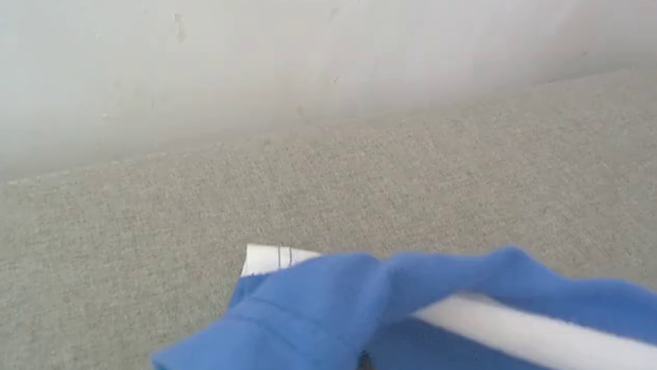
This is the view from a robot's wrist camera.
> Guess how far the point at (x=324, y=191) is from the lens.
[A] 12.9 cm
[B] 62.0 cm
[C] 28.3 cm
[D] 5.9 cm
C
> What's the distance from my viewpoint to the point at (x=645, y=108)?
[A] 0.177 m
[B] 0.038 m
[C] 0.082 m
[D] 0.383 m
D
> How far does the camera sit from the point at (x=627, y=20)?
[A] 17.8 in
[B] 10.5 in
A
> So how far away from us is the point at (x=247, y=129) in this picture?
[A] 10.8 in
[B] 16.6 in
B
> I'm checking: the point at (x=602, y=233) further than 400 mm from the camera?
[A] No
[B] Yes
A
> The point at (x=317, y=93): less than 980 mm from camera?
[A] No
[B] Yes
B
